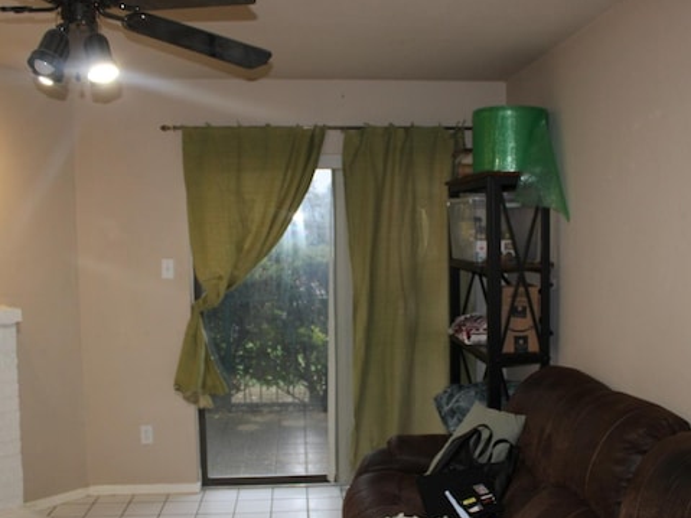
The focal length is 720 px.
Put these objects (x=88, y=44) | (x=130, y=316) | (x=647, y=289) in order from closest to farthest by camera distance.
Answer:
(x=88, y=44), (x=647, y=289), (x=130, y=316)

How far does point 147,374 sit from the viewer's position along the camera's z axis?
14.3 feet

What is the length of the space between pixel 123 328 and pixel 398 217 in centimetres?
176

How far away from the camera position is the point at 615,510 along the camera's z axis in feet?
7.04

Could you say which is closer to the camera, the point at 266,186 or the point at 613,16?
the point at 613,16

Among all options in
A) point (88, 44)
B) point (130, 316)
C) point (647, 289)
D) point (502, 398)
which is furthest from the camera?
point (130, 316)

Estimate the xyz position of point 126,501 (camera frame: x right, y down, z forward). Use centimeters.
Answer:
(-128, 142, 424)

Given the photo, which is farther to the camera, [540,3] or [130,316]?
[130,316]

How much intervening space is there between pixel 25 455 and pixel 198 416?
96cm

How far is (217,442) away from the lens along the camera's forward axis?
4495 mm

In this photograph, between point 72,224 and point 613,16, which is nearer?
point 613,16

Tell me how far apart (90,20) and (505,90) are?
2.85 m

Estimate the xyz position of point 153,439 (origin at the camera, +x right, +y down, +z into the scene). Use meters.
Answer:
(-1.15, 1.08, 4.36)

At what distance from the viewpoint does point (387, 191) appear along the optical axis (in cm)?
426

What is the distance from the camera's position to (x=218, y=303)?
431 cm

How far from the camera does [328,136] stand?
14.2 ft

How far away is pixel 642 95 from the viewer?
2.59 m

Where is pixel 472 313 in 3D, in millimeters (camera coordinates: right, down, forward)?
(739, 319, 4150)

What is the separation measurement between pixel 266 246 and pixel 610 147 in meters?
2.11

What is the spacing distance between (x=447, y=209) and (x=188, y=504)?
2266 millimetres

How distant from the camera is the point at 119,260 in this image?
4310 millimetres

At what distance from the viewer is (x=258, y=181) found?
13.9 feet

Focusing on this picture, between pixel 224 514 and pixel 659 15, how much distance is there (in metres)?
3.25
